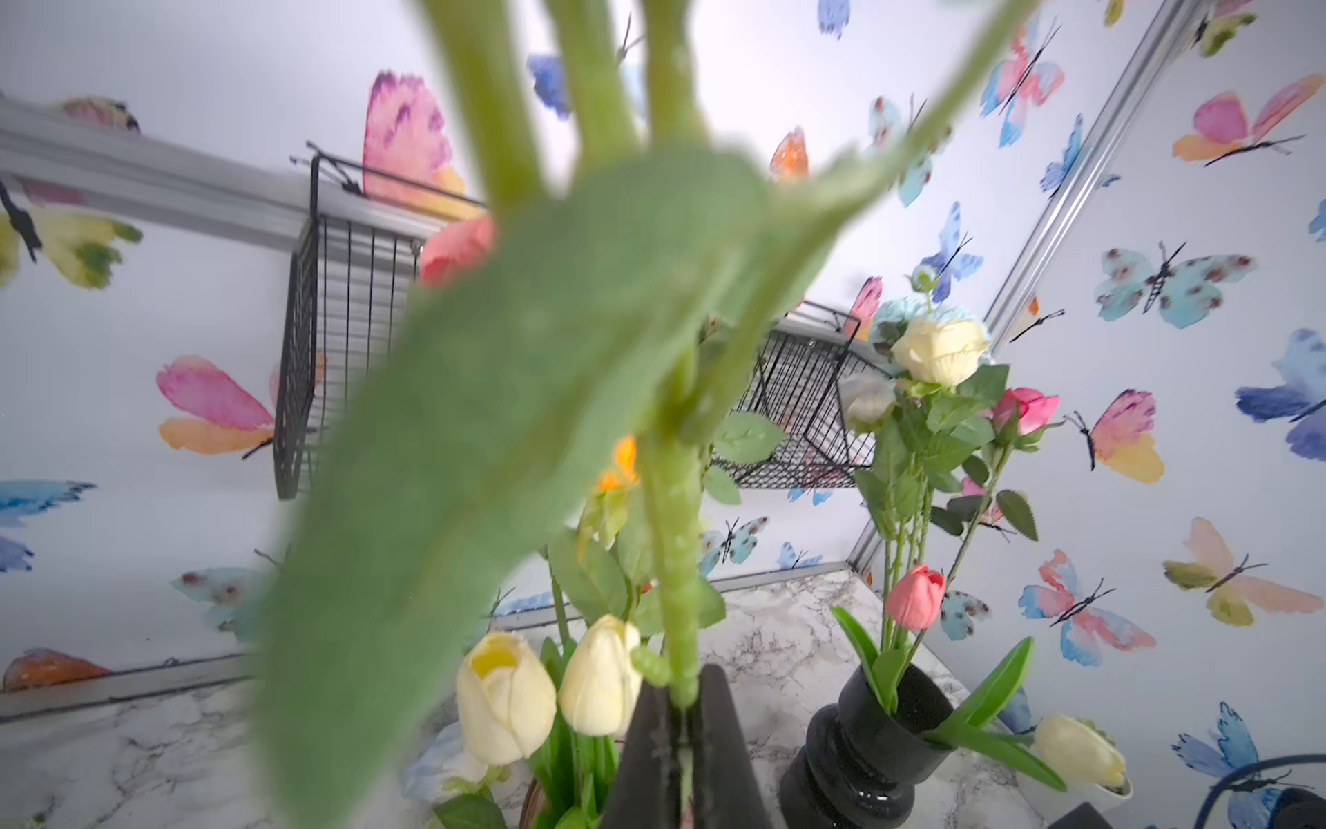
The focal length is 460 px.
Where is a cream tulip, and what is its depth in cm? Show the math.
Position in the image: (504, 683)
Endpoints: (458, 703), (555, 691)
Size in the image = √((555 − 458)² + (703 − 691)²) = 98 px
True size ≈ 3.5 cm
Depth = focal length × true size / size in the image = 460 × 3.5 / 98 = 16.4 cm
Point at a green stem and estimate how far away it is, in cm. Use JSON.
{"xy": [508, 157], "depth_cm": 5.0}
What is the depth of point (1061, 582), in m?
0.710
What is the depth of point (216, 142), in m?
0.277
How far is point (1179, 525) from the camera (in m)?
0.612
